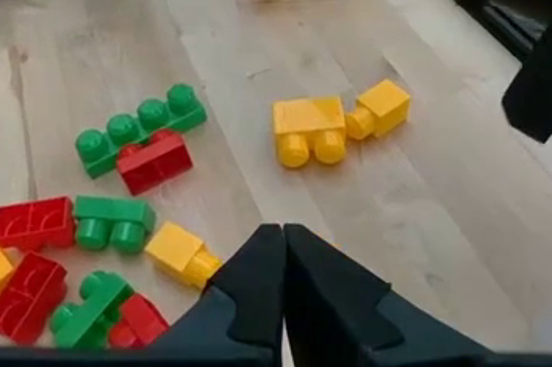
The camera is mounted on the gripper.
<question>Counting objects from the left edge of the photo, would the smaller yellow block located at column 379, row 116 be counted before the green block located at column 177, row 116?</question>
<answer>no</answer>
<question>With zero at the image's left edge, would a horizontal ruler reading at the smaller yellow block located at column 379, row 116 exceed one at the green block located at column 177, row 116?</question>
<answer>yes</answer>
